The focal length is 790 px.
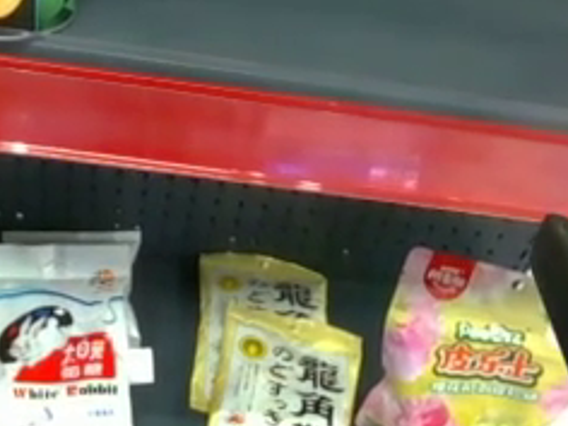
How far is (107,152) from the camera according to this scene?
0.35m

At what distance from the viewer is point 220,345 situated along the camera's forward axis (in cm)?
73.9

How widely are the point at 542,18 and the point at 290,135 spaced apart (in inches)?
7.25

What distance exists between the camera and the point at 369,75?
0.37 m

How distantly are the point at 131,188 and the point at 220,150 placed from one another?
44.4 cm

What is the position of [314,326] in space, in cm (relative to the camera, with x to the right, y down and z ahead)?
(2.6, 11.2, 78.0)

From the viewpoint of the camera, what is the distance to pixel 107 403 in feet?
2.16

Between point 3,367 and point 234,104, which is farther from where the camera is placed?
point 3,367

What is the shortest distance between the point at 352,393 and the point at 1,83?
50.0 centimetres

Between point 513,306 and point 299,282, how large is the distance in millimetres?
238

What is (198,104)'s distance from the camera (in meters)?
0.35

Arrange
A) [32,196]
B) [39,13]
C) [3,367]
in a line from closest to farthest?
[39,13] < [3,367] < [32,196]

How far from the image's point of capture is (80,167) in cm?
75.8

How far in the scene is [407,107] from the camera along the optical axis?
36.8 centimetres

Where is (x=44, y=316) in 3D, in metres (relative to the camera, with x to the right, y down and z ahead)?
(-0.212, 0.093, 0.680)

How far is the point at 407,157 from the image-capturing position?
373 mm

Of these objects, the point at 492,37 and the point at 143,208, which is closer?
the point at 492,37

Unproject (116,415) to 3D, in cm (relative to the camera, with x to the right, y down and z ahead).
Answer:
(-14.3, 17.3, 65.7)

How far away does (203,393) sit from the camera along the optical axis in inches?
28.03

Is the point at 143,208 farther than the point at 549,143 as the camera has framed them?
Yes

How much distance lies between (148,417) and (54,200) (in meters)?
0.24

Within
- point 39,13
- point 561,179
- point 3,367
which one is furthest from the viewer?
point 3,367

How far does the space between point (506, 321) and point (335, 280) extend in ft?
0.81
